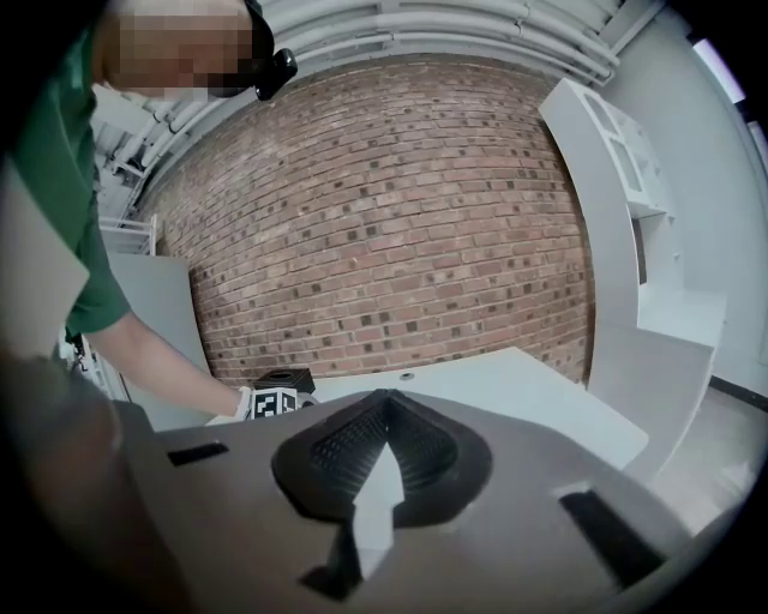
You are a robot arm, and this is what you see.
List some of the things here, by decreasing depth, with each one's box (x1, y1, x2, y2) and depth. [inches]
- black box: [252, 368, 316, 395], 23.6 in
- black and white marker cube: [246, 387, 299, 420], 10.8 in

